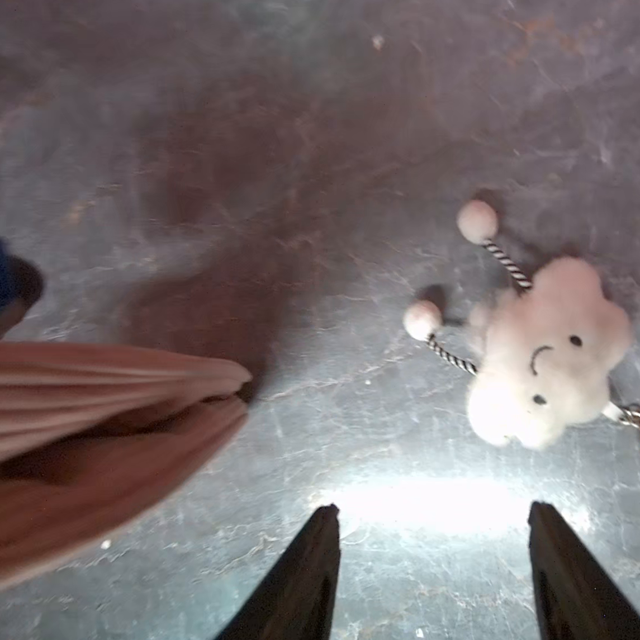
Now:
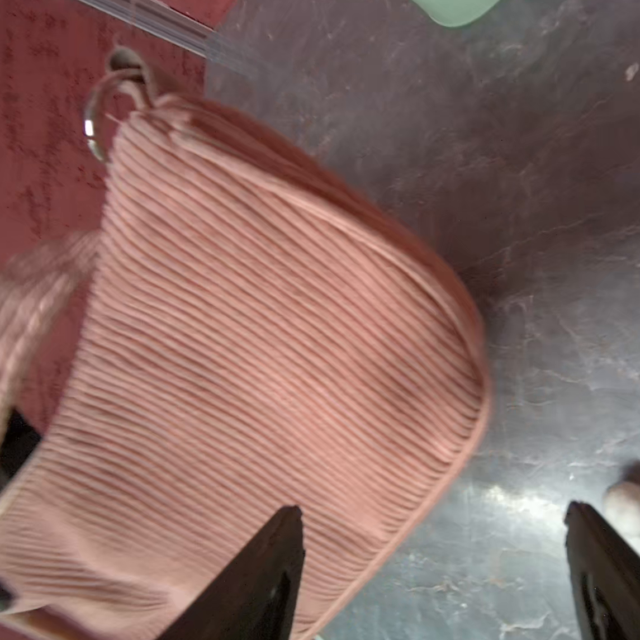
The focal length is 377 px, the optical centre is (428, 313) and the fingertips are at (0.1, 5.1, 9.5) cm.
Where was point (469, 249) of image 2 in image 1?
[254, 195]
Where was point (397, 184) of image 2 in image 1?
[163, 134]
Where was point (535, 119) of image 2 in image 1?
[305, 73]
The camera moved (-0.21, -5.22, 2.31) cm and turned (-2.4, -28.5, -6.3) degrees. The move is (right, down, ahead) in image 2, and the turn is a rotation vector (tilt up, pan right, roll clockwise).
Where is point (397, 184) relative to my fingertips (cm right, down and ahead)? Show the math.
In image 1: (163, 134)
Lens distortion: small
Corrected for the turn = (163, 134) rotated by (2.4, 28.5, 6.3) degrees = (399, 132)
Disparity in y = 132 - 184 = -52 px
Pixels from centre = 132 - 313 = -181 px
Depth = (focal length · move down - pixels from centre · move ahead) / disparity = (377 · (-5.22) - (-181) · 2.31) / (-52) = (-1967.94 - (-418.11)) / (-52) = -1549.83 / (-52) = 29.8 cm
Right of the camera ≈ -2.4 cm
Down from the camera ≈ -9.5 cm
From the fingertips = (right, down, depth) - fingertips = (-2.4, -9.5, 29.8) - (0.1, 5.1, 9.5) = (-2.5, -14.6, 20.3) cm
Between the fingers? no
